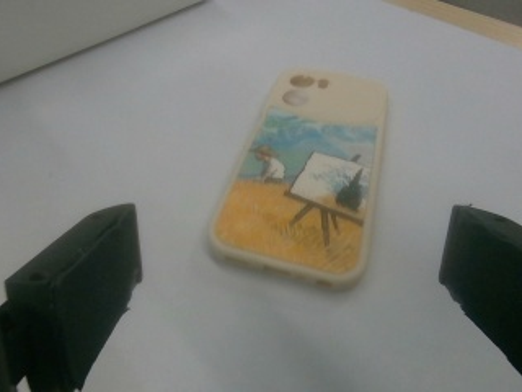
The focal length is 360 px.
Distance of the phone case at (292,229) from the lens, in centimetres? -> approx. 17.6 cm
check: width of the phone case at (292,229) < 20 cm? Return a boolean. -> true
